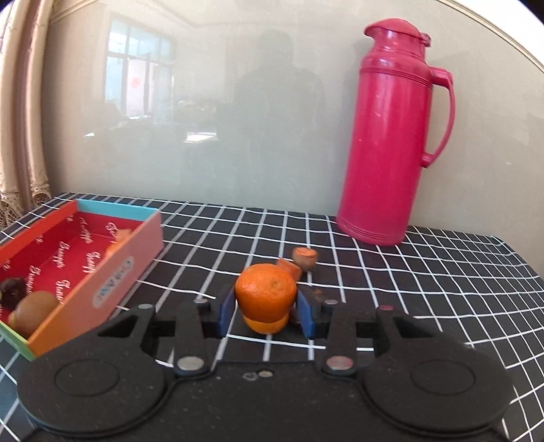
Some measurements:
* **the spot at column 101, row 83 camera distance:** 0.421 m
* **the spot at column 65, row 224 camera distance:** 0.291 m
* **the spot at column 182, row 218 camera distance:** 0.417 m
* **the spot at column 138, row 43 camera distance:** 0.380 m
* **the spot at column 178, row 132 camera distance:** 0.466 m
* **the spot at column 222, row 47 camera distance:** 0.383 m
